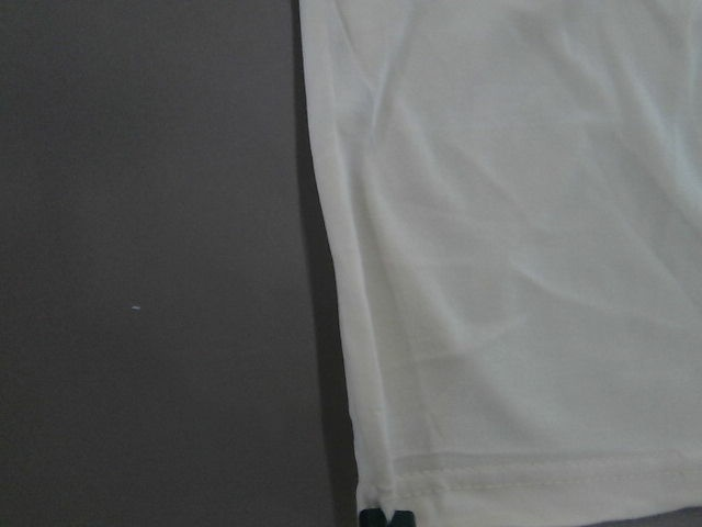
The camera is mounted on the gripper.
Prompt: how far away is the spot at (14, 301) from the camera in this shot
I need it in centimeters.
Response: 15.8 centimeters or so.

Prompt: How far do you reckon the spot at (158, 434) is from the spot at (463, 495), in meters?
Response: Just about 0.101 meters.

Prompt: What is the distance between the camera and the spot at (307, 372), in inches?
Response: I'd say 6.6 inches.

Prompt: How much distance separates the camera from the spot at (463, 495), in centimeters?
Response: About 17.0 centimeters.

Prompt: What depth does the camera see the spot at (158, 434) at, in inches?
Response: I'd say 6.3 inches.

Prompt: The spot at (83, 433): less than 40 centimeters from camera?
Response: Yes

